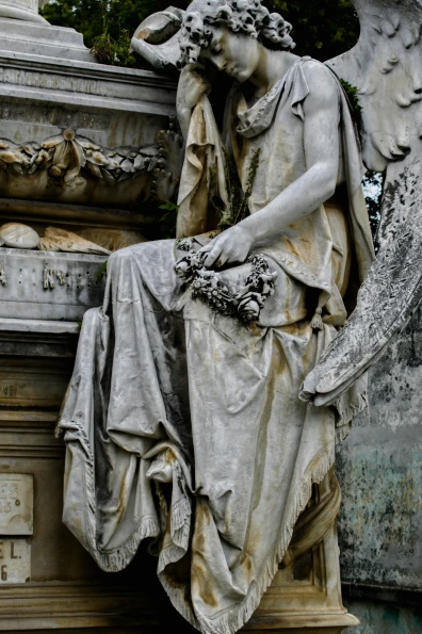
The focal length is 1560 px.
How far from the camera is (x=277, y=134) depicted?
7028 mm

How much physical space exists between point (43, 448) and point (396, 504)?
6.93 meters

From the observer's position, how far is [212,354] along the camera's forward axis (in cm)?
659

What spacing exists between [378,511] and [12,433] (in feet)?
23.6

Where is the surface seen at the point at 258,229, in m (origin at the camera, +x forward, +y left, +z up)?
(6.74, -0.20, 0.38)

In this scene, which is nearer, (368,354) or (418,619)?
(368,354)

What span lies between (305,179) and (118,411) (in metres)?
1.29

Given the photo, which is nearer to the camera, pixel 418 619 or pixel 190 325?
pixel 190 325

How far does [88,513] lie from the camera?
657cm

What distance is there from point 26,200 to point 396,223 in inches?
68.3

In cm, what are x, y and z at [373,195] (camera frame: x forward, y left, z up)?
(1932, -201, 150)

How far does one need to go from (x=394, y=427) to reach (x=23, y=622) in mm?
7272

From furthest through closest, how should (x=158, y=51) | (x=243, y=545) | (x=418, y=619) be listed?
(x=418, y=619), (x=158, y=51), (x=243, y=545)

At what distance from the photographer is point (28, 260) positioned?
7119mm

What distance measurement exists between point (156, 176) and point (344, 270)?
3.53 ft

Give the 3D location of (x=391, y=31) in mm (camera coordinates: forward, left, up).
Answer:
(7139, -826, 1305)

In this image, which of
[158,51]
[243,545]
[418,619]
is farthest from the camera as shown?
[418,619]

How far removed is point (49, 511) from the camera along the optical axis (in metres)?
6.91

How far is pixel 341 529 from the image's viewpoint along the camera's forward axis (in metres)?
14.2

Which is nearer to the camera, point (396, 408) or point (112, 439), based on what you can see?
point (112, 439)

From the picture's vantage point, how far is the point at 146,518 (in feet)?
21.3

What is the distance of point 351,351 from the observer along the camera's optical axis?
661 centimetres

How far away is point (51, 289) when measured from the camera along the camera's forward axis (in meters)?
7.14
